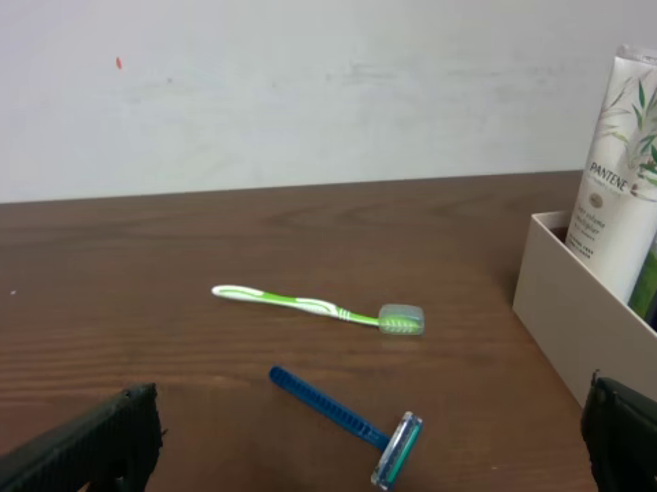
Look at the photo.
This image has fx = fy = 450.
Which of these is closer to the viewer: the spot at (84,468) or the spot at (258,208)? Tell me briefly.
The spot at (84,468) sits closer.
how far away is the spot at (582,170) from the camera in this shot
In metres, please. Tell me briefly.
0.63 meters from the camera.
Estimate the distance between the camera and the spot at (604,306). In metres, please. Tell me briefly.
0.25 meters.
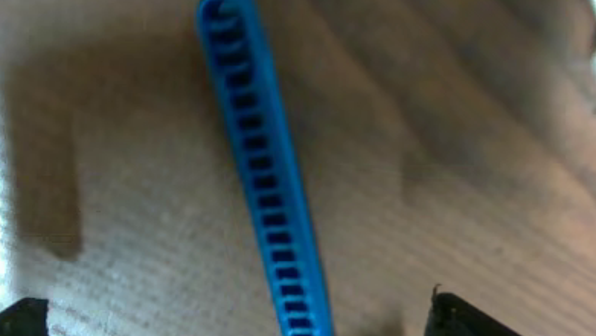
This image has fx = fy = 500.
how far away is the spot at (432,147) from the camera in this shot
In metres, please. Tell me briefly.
0.13 meters from the camera.
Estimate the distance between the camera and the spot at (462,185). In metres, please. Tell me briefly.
0.13 meters.
